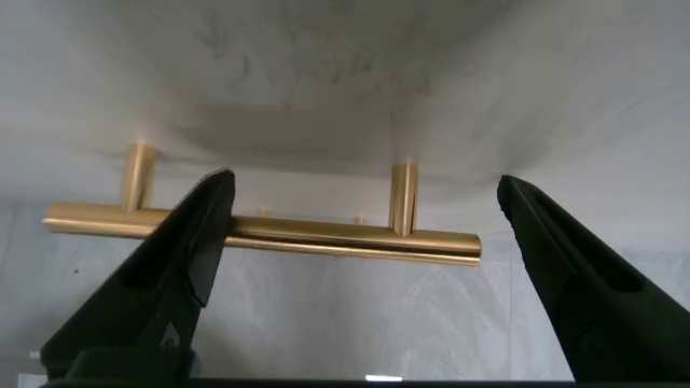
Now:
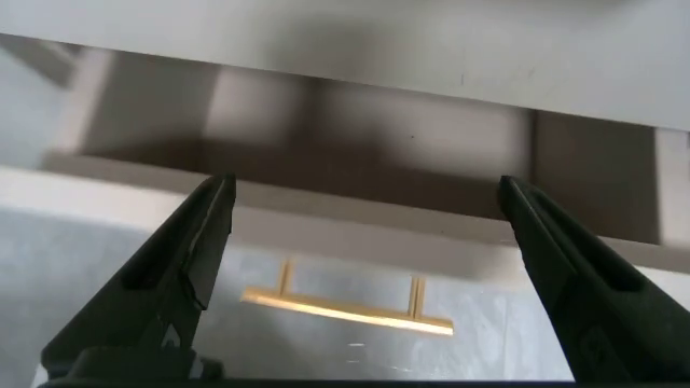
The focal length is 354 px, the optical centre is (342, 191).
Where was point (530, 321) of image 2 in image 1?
[540, 314]
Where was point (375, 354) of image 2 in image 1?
[355, 370]
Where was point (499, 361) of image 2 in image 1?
[506, 366]
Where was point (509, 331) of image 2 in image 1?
[515, 328]
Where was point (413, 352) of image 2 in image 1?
[402, 364]
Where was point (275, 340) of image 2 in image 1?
[228, 364]
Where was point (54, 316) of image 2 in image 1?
out of view
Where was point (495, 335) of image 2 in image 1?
[499, 335]
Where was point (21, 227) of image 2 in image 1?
out of view
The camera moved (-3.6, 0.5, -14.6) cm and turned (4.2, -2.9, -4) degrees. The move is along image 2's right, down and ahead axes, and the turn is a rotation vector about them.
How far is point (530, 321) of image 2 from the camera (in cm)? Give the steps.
In image 1: (540, 314)
Lens distortion: small
Corrected for the turn = (540, 314) rotated by (-4.2, 2.9, 4) degrees = (560, 363)
Shift in y = 363 - 321 = 42 px
Pixels from centre = 363 - 191 = 172 px
Depth = (focal length * move down - pixels from centre * move ahead) / shift = (354 * 0.5 - 172 * (-14.6)) / 42 = (177 - (-2511.2)) / 42 = 2688.2 / 42 = 64.0 cm
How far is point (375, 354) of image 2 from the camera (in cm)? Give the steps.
In image 1: (355, 370)
Lens distortion: small
Corrected for the turn = (355, 370) rotated by (-4.2, 2.9, 4) degrees = (360, 405)
Shift in y = 405 - 354 = 51 px
Pixels from centre = 405 - 191 = 214 px
Depth = (focal length * move down - pixels from centre * move ahead) / shift = (354 * 0.5 - 214 * (-14.6)) / 51 = (177 - (-3124.4)) / 51 = 3301.4 / 51 = 64.7 cm
